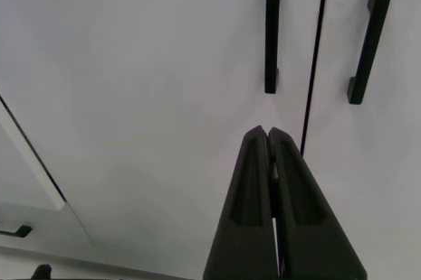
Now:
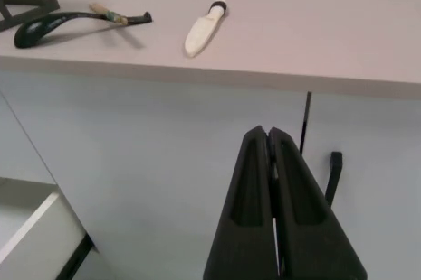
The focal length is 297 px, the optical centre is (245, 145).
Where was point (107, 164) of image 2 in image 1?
[57, 52]
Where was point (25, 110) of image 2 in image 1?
out of view
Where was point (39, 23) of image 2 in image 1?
out of view
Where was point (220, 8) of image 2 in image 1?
out of view
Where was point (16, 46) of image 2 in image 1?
out of view
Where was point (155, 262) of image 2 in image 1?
[134, 211]
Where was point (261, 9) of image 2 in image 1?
out of view
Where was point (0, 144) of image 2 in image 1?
out of view
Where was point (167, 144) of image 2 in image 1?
[132, 5]
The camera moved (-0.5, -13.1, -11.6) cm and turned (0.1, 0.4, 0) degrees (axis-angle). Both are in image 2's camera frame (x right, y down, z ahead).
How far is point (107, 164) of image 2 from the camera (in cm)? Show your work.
In image 1: (57, 52)
Lens distortion: small
Corrected for the turn = (57, 52) rotated by (-0.1, -0.4, 0) degrees = (54, 52)
Shift in y = 52 − 164 = -112 px
Pixels from centre = 52 − 145 = -93 px
Depth = (focal length × move down − pixels from centre × move ahead) / shift = (297 × (-13.1) − (-93) × (-11.6)) / (-112) = (-3890.7 − 1078.8) / (-112) = -4969.5 / (-112) = 44.4 cm
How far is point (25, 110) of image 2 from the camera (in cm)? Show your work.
In image 1: out of view, so can't triangulate
Depth by eye ≈ 39.0 cm
